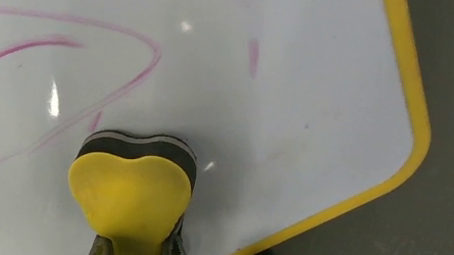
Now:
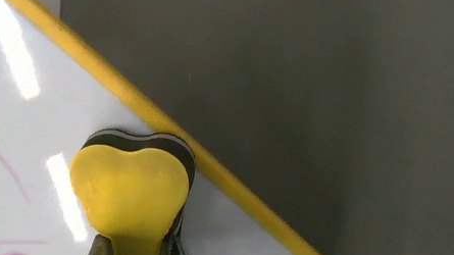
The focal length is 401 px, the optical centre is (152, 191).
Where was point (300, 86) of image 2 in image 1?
out of view
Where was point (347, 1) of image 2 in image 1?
out of view
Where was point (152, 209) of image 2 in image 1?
moved
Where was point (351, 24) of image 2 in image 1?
out of view
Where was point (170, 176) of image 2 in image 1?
moved
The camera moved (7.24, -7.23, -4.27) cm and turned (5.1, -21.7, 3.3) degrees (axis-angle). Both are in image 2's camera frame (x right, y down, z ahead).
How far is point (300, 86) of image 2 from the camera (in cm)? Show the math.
Same point in image 1: out of view, so can't triangulate
Estimated depth ≈ 19.2 cm
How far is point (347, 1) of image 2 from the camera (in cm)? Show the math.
Same point in image 1: out of view, so can't triangulate
Estimated depth ≈ 18.0 cm
